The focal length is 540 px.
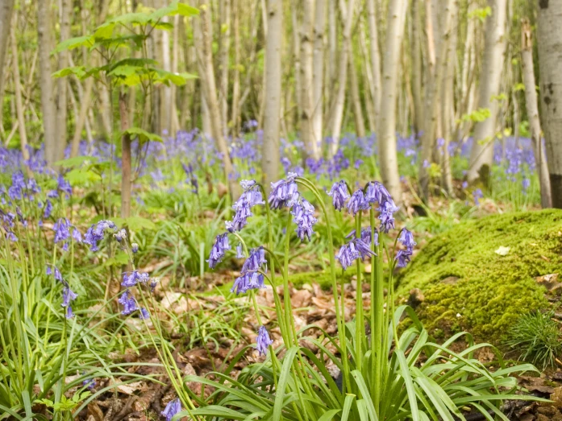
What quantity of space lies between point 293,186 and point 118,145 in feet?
14.1

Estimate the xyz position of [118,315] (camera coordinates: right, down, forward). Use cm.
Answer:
(-91, 60, 305)

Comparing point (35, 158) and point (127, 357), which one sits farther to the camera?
point (35, 158)

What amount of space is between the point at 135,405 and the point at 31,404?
43cm

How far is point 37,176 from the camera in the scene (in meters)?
5.99

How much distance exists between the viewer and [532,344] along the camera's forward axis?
84.7 inches

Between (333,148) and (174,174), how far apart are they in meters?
2.46

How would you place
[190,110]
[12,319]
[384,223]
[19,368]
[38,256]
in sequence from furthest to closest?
[190,110] > [38,256] > [12,319] > [19,368] > [384,223]

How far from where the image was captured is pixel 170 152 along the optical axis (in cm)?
797

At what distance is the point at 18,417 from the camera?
187cm

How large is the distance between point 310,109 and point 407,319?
4.09m

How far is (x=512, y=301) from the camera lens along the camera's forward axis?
7.87 ft

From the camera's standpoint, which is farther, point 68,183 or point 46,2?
point 46,2

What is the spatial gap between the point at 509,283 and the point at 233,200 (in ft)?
10.7

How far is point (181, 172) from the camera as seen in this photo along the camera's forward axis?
783cm

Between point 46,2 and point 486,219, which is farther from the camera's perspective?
point 46,2

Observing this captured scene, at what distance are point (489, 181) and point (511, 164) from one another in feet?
2.07

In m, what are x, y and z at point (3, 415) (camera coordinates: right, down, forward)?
(-0.99, 0.73, 1.93)

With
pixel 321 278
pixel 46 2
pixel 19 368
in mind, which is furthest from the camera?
pixel 46 2

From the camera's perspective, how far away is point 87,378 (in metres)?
2.22

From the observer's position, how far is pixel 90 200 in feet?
12.3

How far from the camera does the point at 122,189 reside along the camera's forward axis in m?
3.23

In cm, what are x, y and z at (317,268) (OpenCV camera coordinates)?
(31, 49, 452)
